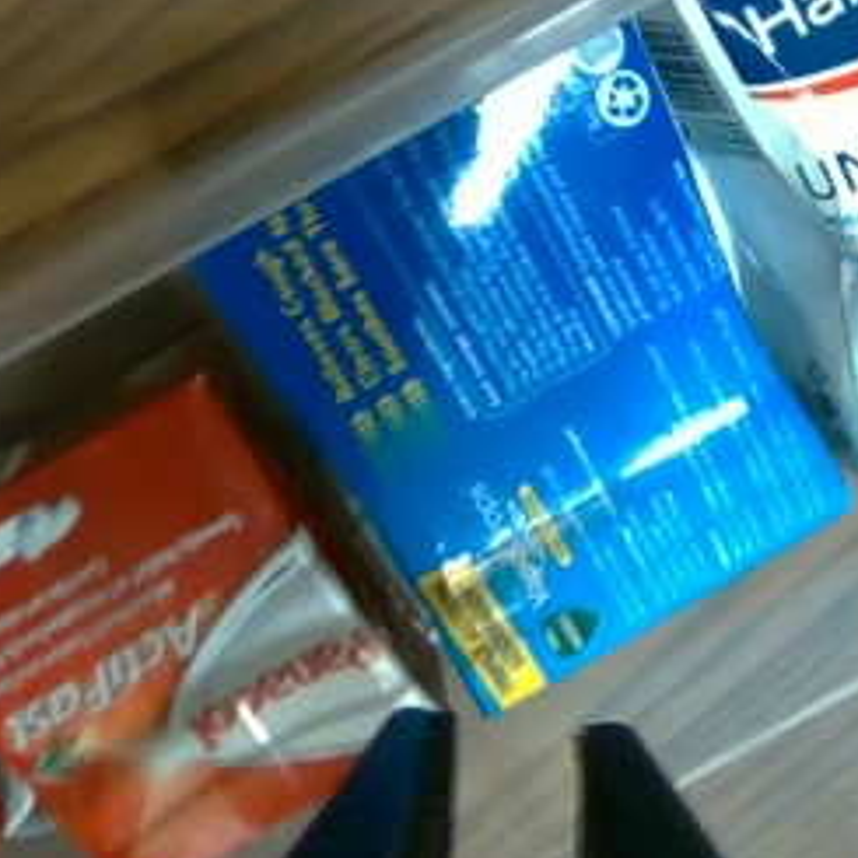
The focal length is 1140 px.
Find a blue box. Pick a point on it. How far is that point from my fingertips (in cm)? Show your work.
Where the fingertips would meet: at (496, 766), depth ≈ 9.5 cm
Blue box: at (485, 313), depth ≈ 18.8 cm
Forward = object depth - fingertip depth = 18.8 - 9.5 = 9.3 cm
Right of the fingertips ≈ -0.3 cm
Down from the fingertips ≈ -4.2 cm
Straight-line distance = √(forward² + right² + down²) = √(9.3² + (-0.3)² + (-4.2)²) = 10.2 cm
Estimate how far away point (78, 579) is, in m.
0.194
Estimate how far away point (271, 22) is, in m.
0.201
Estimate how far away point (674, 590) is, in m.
0.215
